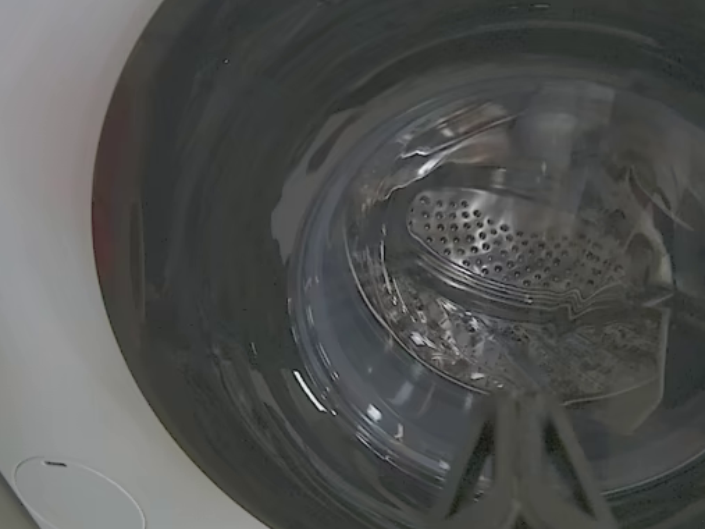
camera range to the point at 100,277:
16.6 in.
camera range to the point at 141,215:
15.6 in.
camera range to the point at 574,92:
13.0 in.
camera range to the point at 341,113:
14.0 in.
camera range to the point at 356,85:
13.5 in.
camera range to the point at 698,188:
13.3 in.
